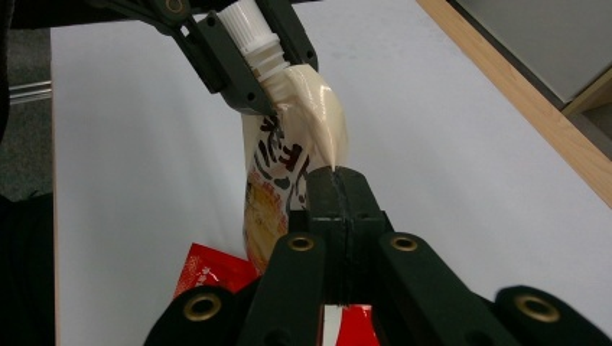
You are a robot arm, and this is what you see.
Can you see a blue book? Nope
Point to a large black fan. Not visible
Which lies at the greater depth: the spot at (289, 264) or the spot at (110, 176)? The spot at (110, 176)
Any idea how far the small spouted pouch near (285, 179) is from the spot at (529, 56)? 159.4 cm
